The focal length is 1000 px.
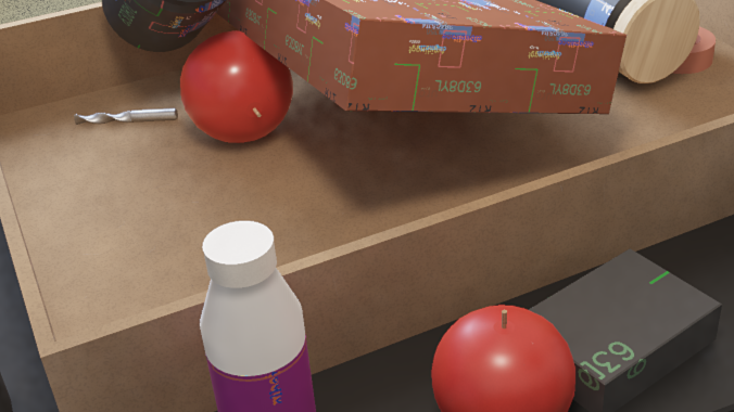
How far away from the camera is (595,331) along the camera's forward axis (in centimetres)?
53.1

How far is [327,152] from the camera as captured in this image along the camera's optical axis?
29.16 inches

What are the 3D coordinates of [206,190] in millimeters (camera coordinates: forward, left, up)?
(710, 113, 11)

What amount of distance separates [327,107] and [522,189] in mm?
271

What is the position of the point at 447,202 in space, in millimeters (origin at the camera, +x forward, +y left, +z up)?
(679, -55, 3)

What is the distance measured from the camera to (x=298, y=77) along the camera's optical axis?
839 millimetres

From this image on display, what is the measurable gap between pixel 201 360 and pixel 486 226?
0.172 metres

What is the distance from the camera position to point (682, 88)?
78.5 centimetres

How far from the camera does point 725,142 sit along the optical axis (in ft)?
2.003

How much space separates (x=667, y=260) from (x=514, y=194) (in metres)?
0.128

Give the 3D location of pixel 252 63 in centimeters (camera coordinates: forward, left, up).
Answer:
(70.9, 8.1, 10.1)

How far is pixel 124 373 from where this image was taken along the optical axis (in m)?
0.501

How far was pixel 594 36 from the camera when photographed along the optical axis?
624 mm

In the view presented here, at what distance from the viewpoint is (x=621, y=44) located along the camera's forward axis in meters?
0.636

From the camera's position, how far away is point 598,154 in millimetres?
715
